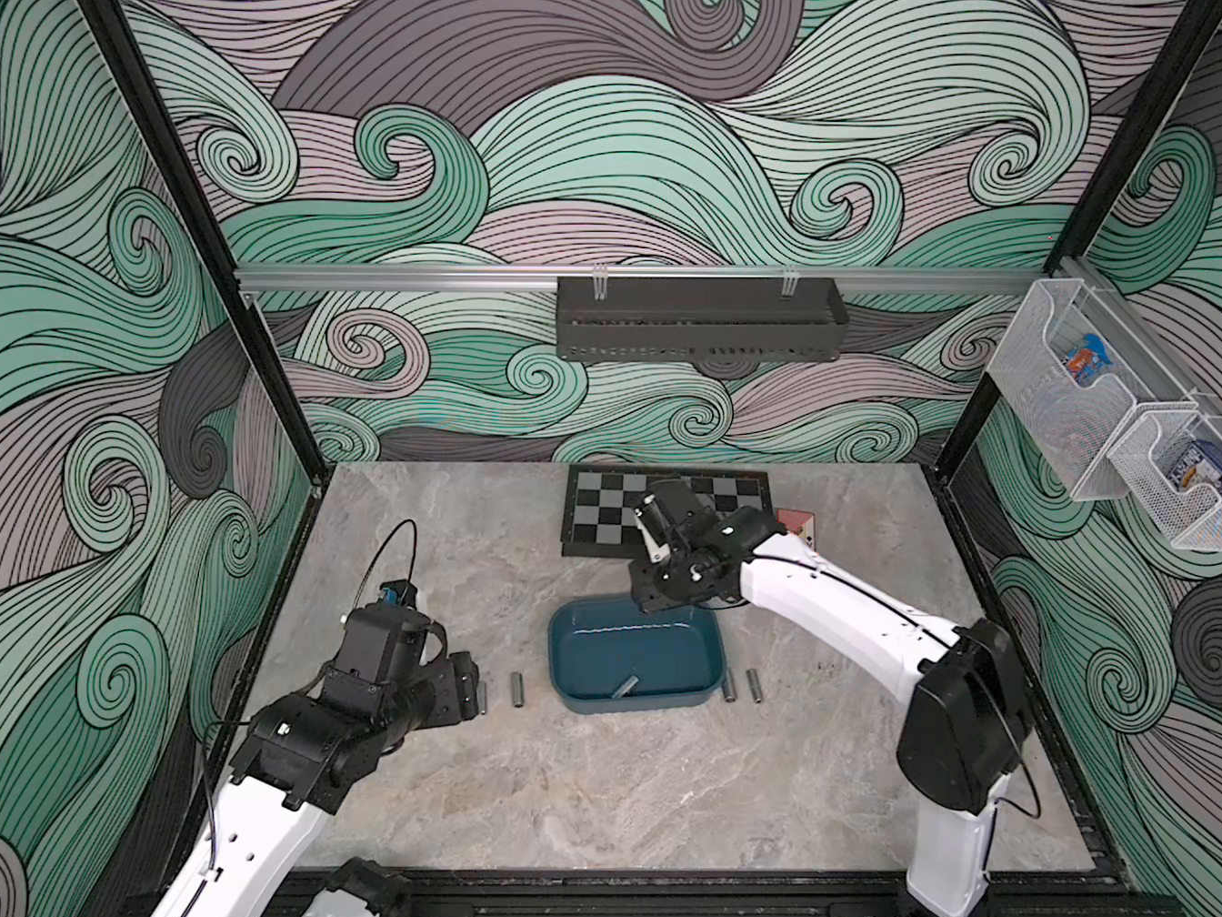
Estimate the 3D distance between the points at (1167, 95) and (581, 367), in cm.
81.5
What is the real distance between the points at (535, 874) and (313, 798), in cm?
43.9
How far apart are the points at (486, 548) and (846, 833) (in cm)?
67.6
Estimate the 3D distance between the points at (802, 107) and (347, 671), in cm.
82.9
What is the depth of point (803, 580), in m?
0.571
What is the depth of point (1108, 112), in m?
0.817
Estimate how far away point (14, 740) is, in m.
0.629
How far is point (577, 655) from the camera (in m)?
0.982
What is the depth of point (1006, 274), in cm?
97.1
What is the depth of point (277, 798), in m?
0.453
